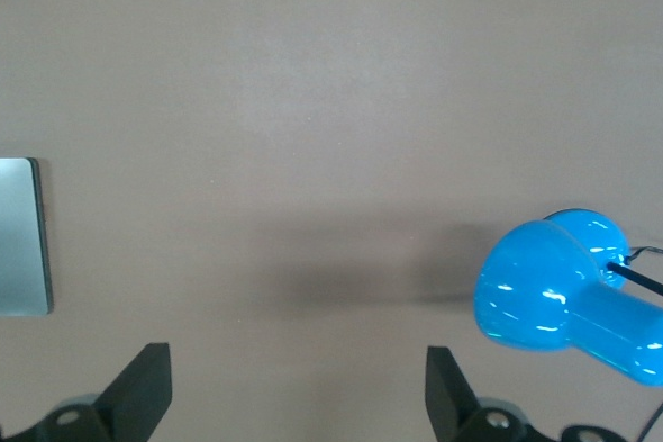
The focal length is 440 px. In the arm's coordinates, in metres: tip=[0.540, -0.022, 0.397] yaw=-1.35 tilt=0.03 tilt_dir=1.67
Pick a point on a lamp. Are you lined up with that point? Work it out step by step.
Lamp: at (547, 296)
Spot straight below the gripper: (328, 208)
Gap right in the image ≈ 0.173 m
Gap up in the image ≈ -0.038 m
Image right, in the arm's axes = (cos(yaw), sin(yaw)) = (cos(-1.35), sin(-1.35)) = (0.219, -0.976)
Image up, in the arm's axes = (-sin(yaw), cos(yaw)) = (0.976, 0.219)
Move = gap right × image right + gap up × image up = 0.173 × (0.219, -0.976) + (-0.038) × (0.976, 0.219) = (0.001, -0.177) m
Goal = tip + move = (0.540, -0.022) + (0.001, -0.177) = (0.541, -0.199) m
Distance to move = √(0.001² + (-0.177)²) = 0.177 m
Lined up (within 0.02 m)? 0.177 ≥ 0.02, so no
